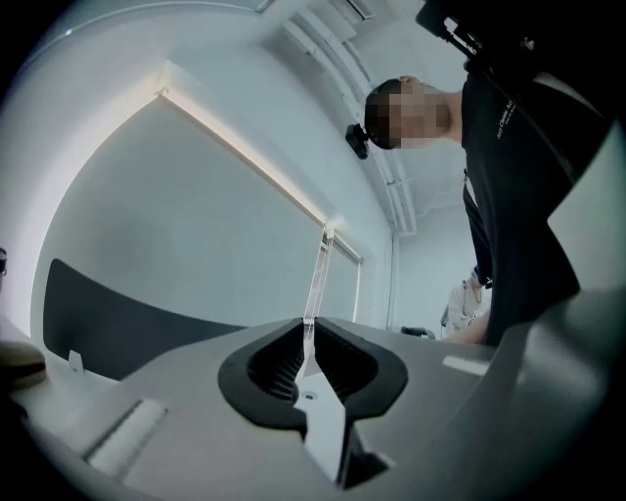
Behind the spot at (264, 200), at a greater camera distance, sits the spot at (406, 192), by 122.2 cm.
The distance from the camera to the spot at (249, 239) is 64.8 cm.
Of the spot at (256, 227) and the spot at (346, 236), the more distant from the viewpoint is the spot at (346, 236).
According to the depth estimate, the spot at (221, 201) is 55.1 cm from the camera.
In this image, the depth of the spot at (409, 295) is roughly 221.0 cm.
